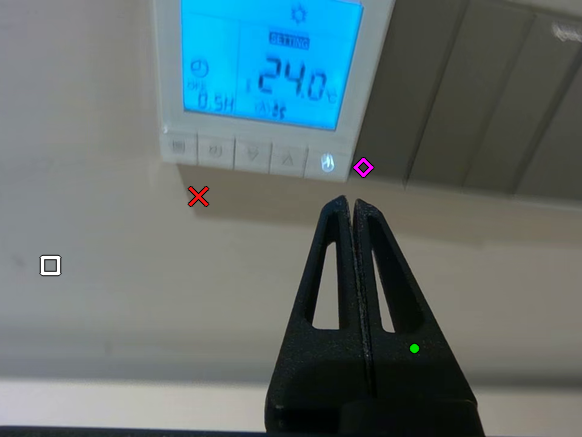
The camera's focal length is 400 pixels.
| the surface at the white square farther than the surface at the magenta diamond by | 5.1cm. |
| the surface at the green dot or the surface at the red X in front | The surface at the green dot. |
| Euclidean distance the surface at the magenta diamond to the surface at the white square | 18.6cm. |
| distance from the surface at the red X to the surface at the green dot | 15.5cm. |
